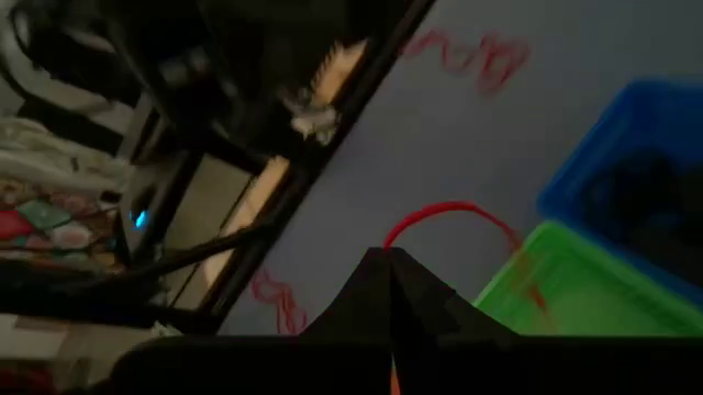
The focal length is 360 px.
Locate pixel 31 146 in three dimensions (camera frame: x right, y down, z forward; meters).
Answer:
(-3.580, -0.595, 3.942)

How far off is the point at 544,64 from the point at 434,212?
189 millimetres

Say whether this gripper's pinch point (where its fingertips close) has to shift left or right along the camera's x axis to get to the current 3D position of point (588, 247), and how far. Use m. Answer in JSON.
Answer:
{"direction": "right", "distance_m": 0.140}

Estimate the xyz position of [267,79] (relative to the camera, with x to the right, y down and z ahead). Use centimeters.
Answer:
(-4.8, -6.6, 19.7)

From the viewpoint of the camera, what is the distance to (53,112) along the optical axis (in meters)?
4.338

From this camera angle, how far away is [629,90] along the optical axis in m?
0.245

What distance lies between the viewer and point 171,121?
0.659 feet

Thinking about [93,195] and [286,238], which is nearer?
[286,238]

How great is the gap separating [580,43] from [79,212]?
433.8 centimetres

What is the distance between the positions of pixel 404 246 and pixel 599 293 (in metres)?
0.193

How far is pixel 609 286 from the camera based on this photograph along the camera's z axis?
0.848ft

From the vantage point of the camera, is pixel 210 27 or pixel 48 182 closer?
pixel 210 27

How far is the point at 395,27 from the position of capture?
0.566 metres

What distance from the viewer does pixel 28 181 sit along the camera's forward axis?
3.494 meters

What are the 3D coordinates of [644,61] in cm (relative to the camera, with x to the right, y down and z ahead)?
(24.4, -11.7, 30.0)

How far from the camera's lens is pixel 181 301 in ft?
2.130

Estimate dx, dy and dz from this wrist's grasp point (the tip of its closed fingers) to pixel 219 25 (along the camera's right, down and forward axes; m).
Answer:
(-0.080, -0.108, 0.074)

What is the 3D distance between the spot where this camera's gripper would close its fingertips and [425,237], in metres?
0.295

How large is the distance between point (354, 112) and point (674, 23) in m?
0.382

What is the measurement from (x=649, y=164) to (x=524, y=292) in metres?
0.127

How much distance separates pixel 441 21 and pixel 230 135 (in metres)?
0.339

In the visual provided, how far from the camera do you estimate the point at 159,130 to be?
0.992 meters

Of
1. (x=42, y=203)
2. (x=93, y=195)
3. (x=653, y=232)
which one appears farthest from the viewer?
(x=93, y=195)

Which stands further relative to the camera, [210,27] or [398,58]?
[398,58]

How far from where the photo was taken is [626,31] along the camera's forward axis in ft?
1.047

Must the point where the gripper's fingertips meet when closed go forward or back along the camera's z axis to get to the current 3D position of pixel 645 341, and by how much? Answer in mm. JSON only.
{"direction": "back", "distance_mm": 73}

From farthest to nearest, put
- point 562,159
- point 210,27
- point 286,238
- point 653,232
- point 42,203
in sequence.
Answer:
point 42,203 > point 286,238 > point 562,159 > point 653,232 > point 210,27
